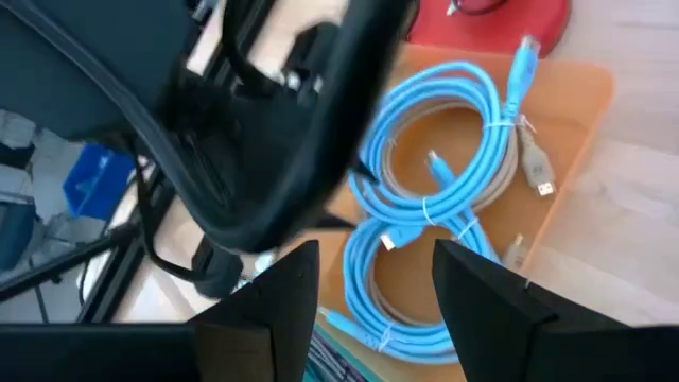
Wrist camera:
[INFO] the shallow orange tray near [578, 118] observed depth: 28.0 centimetres
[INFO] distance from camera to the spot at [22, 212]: 268.0 centimetres
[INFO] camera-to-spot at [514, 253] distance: 28.1 centimetres
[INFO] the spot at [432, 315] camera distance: 30.9 centimetres
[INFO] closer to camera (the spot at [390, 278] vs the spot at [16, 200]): the spot at [390, 278]
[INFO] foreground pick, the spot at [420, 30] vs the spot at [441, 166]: the spot at [441, 166]
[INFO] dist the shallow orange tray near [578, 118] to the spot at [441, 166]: 11.9 centimetres
